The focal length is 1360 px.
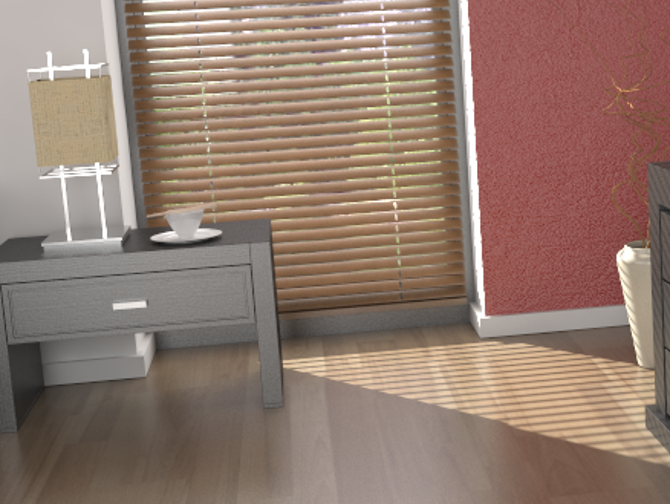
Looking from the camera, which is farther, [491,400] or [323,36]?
[323,36]

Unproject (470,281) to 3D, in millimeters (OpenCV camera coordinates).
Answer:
(420, 90, 4189)

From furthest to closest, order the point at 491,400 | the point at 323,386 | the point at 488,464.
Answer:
the point at 323,386 → the point at 491,400 → the point at 488,464

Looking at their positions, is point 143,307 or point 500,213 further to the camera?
point 500,213

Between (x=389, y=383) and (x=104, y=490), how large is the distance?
913mm

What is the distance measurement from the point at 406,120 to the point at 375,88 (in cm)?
13

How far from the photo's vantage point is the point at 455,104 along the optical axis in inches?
161

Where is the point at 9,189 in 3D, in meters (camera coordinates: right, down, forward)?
(-0.87, -0.17, 3.78)

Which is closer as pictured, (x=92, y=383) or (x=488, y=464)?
(x=488, y=464)

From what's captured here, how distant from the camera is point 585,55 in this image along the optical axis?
12.7 feet

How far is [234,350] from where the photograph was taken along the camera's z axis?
161 inches

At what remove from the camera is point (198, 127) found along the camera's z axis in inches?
159

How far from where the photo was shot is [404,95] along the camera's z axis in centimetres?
407

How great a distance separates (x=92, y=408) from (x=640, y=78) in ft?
5.87

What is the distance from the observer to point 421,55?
13.2 ft

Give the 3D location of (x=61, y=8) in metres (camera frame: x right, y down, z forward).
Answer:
(-0.72, -0.65, 3.70)

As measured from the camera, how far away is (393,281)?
4.16m

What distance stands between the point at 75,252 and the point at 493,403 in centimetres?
110

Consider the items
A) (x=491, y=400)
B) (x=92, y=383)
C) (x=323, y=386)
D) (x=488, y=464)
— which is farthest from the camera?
(x=92, y=383)

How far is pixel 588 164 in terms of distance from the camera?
12.9ft

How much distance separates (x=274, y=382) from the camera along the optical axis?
344cm

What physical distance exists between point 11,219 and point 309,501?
1.44 metres

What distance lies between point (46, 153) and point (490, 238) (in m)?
1.28
